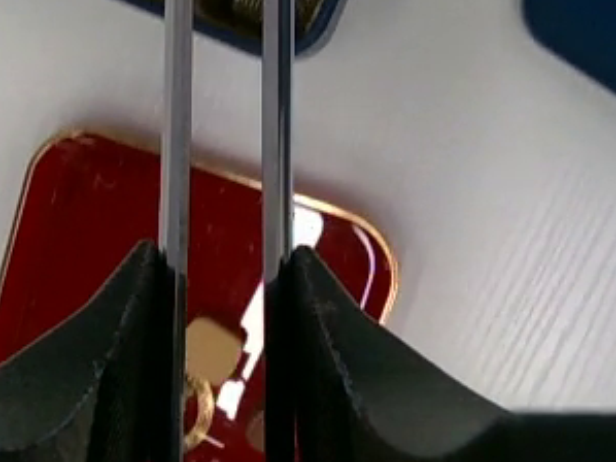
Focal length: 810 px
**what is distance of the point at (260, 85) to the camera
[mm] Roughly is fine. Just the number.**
349

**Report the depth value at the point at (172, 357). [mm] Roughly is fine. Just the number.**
128

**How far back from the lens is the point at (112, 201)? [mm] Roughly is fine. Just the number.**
361

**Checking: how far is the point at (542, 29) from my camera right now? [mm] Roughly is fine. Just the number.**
332

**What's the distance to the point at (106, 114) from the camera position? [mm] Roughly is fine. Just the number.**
356

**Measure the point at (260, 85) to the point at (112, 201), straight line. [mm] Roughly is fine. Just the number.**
85

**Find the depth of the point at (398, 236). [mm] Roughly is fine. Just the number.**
358

